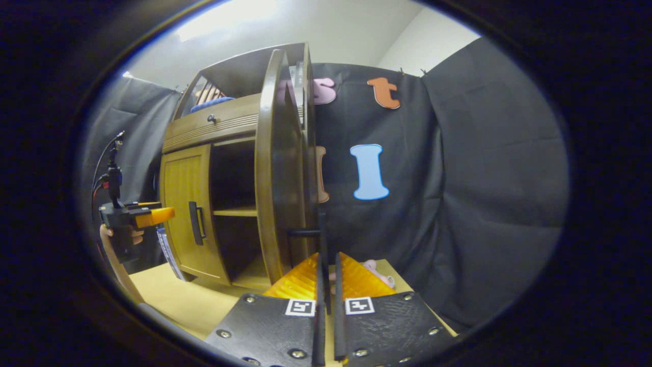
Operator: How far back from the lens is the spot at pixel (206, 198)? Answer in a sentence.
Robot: Along the camera's viewing axis, the spot at pixel (206, 198) is 36.0 centimeters out.
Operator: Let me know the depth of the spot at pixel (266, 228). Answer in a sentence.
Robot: The image puts the spot at pixel (266, 228) at a depth of 12.1 centimeters.
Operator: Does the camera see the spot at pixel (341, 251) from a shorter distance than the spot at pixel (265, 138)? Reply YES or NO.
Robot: NO.
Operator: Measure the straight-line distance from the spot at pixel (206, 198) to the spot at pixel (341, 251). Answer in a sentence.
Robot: The spot at pixel (206, 198) and the spot at pixel (341, 251) are 65.5 centimeters apart.
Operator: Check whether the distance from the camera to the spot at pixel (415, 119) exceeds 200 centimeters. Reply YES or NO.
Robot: NO.
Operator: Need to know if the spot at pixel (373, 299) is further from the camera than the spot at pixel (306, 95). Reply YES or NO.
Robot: NO.
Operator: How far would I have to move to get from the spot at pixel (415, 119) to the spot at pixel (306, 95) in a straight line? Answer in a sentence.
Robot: Taking depth into account, the spot at pixel (415, 119) and the spot at pixel (306, 95) are 71.5 centimeters apart.
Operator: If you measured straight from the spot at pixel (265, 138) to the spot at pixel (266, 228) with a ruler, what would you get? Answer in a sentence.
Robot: The estimated distance from the spot at pixel (266, 228) to the spot at pixel (265, 138) is 8.4 centimeters.
